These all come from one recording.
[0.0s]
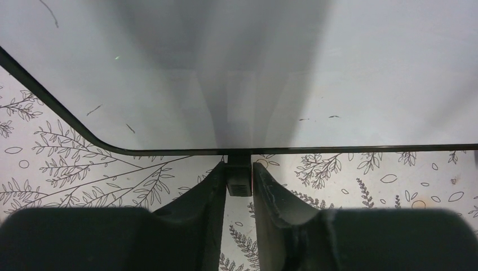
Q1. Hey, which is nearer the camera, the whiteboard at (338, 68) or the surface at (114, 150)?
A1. The whiteboard at (338, 68).

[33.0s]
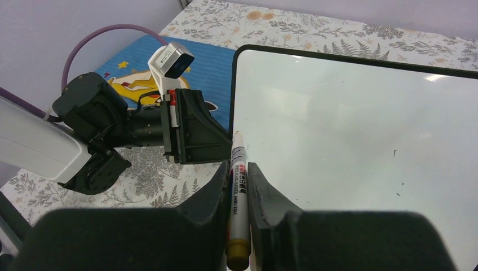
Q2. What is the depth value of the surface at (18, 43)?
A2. Roughly 19 inches.

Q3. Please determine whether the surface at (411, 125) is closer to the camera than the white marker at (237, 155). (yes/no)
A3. No.

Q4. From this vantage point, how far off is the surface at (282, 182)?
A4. Roughly 13 inches.

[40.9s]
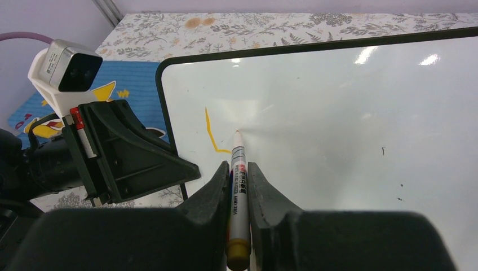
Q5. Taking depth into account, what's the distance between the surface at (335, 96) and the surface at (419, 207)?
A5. Roughly 5 inches.

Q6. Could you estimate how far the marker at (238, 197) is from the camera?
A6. Roughly 4 inches.

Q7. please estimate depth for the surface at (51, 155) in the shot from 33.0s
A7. Roughly 11 inches.

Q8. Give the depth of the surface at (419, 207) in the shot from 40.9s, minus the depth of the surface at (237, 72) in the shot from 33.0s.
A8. -3 inches.

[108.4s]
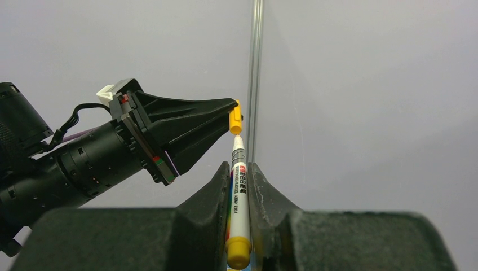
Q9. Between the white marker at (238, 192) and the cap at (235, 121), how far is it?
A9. Roughly 4 inches.

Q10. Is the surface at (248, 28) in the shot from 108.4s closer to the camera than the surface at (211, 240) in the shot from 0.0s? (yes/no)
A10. No.

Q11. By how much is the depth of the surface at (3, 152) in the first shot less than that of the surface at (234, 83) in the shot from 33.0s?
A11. 6 inches.

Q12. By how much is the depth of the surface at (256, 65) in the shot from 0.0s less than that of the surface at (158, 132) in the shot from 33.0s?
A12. 9 inches.

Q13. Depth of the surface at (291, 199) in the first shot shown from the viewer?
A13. Roughly 4 inches.

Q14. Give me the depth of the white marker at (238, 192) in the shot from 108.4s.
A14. Roughly 5 inches.

